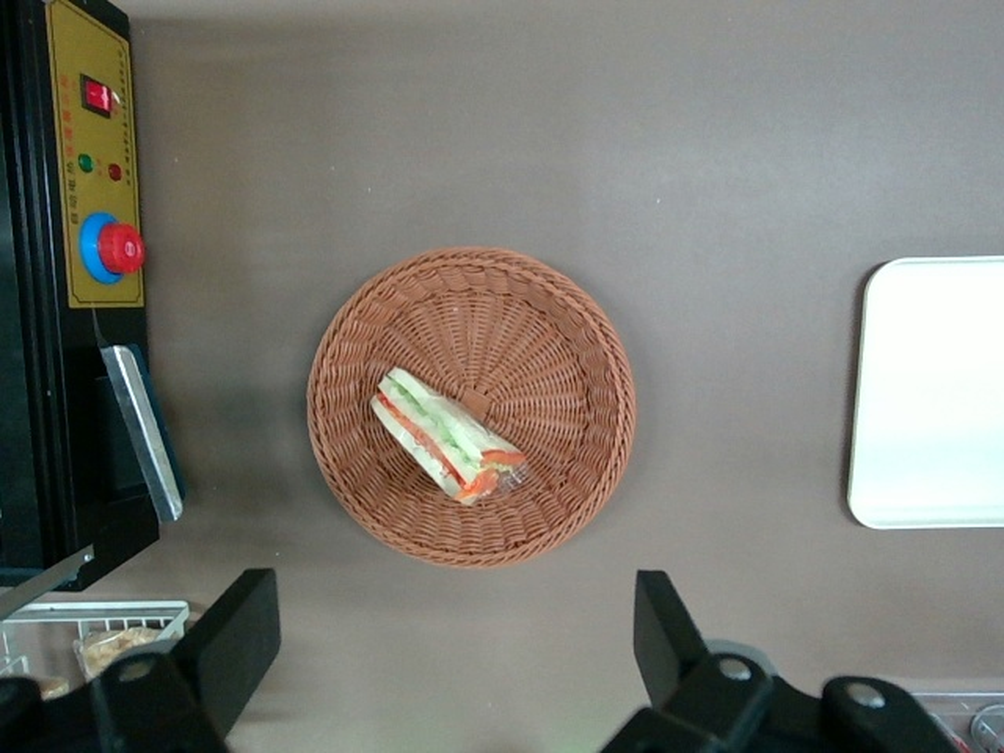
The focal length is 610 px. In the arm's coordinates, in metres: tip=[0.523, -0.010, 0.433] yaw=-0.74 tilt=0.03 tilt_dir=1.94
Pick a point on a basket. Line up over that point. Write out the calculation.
Basket: at (471, 298)
Going straight down, the gripper lands at: (503, 373)
Offset right in the picture: about -0.029 m
Offset up in the picture: about 0.069 m
Picture right, in the arm's axes = (cos(yaw), sin(yaw)) = (cos(-0.74), sin(-0.74)) = (0.738, -0.674)
Picture up, in the arm's axes = (-sin(yaw), cos(yaw)) = (0.674, 0.738)
Move = offset right * picture right + offset up * picture up = -0.029 * (0.738, -0.674) + 0.069 * (0.674, 0.738) = (0.025, 0.070) m
New position = tip + move = (0.523, -0.010) + (0.025, 0.070) = (0.548, 0.060) m
Length of the move = sqrt(0.025^2 + 0.070^2) = 0.074 m
Lined up to begin with (within 0.02 m)? 0.074 >= 0.02, so no
